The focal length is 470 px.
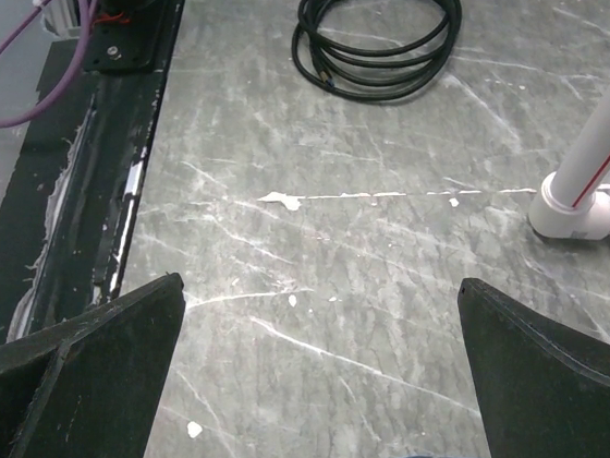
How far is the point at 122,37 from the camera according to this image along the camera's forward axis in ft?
1.556

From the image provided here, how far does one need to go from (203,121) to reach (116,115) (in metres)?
0.084

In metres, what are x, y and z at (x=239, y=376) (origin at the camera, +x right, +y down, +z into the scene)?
(-0.044, 0.100, 0.325)

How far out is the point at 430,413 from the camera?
0.968 ft

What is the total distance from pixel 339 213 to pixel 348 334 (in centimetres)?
9.4

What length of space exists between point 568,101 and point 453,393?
0.257 metres

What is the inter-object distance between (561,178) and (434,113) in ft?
0.466

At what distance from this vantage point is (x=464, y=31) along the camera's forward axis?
0.428 metres

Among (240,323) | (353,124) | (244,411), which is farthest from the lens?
(353,124)

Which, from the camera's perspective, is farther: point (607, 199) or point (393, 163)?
point (393, 163)

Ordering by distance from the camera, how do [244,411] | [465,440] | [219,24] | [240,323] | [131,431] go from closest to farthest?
[131,431] < [465,440] < [244,411] < [240,323] < [219,24]

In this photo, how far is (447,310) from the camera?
0.321m

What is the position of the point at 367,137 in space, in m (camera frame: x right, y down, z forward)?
(0.053, -0.076, 0.393)

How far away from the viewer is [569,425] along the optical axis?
7.5cm

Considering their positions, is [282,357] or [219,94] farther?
[219,94]

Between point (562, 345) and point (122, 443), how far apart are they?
0.098m

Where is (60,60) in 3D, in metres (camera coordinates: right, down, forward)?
(-0.242, -0.167, 0.484)

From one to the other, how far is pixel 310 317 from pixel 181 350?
94 mm

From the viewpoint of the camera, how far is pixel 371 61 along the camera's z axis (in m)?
0.412

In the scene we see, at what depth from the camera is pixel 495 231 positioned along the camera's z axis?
340 mm

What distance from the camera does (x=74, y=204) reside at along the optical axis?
40.7cm

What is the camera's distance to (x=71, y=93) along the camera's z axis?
463 mm

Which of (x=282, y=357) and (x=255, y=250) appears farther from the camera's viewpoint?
(x=255, y=250)
